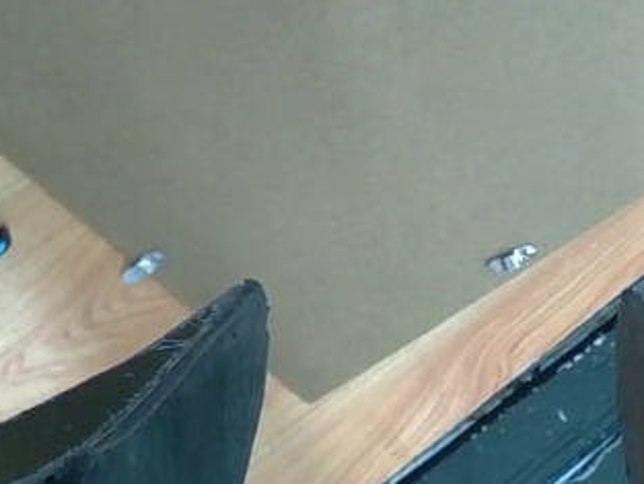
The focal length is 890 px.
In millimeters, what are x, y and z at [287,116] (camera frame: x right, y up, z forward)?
(-13, 52, 374)

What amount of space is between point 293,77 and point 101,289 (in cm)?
13.2

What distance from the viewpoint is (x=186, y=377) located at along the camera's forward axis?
104 mm

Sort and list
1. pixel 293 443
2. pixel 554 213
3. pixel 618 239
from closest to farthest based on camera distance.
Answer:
pixel 554 213, pixel 293 443, pixel 618 239

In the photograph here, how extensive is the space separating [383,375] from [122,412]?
38.6 cm

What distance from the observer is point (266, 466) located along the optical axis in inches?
18.15

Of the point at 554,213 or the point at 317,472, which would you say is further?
the point at 317,472

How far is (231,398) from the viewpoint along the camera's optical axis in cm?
12.6

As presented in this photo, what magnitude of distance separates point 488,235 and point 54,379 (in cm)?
20.6

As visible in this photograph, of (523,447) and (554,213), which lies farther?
(523,447)

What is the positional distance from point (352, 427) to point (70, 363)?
0.478 ft

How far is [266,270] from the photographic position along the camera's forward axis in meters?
0.420

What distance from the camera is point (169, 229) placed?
40.4 cm

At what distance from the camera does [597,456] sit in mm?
534

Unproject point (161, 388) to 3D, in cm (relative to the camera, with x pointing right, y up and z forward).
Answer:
(-1.7, -1.6, 10.1)

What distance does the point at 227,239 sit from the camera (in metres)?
0.409

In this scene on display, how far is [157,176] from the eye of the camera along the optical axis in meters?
0.388

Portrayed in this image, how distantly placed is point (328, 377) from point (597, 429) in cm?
18.8

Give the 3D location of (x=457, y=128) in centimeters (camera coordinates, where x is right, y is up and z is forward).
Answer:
(5.9, 4.9, 37.9)

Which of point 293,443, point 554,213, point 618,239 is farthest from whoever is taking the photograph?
point 618,239

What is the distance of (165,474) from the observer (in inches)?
3.81

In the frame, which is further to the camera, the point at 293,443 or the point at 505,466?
the point at 505,466

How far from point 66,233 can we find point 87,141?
47 millimetres
